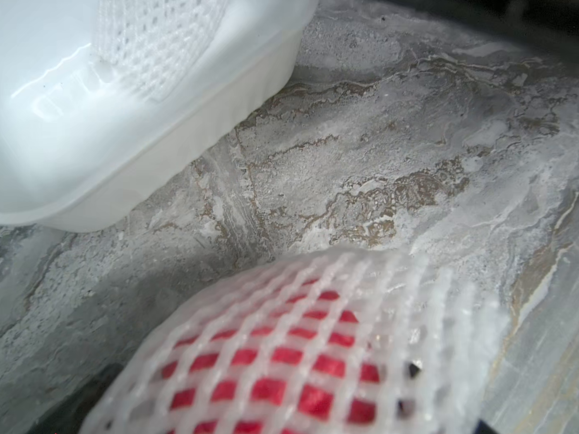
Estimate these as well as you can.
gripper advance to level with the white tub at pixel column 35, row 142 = 6.0 inches
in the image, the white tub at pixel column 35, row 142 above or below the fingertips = above
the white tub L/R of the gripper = left
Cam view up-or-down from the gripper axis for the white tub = up
